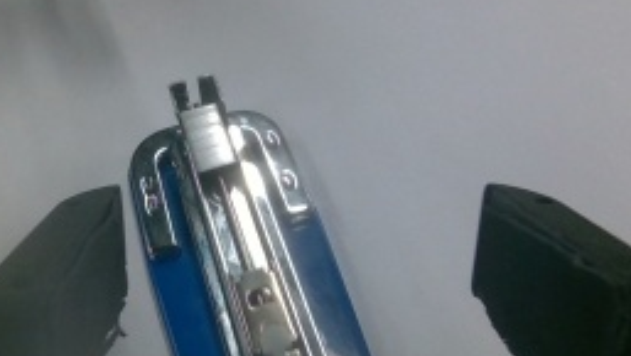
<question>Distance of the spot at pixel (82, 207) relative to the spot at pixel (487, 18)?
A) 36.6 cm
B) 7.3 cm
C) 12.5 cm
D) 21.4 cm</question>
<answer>D)</answer>
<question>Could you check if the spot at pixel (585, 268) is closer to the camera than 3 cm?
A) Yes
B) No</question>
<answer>B)</answer>
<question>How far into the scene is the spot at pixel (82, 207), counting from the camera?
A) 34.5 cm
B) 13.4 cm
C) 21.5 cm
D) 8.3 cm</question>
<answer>D)</answer>
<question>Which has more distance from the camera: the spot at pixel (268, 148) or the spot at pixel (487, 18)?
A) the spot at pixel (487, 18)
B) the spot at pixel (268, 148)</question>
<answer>A)</answer>
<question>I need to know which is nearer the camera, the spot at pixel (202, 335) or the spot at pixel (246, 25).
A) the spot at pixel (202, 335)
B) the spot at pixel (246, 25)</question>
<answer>A)</answer>
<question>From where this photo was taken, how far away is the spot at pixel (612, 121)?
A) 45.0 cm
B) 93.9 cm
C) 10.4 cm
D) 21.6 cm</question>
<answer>D)</answer>
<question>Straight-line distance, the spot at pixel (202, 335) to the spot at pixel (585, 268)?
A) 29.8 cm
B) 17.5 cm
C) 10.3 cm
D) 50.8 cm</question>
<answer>C)</answer>
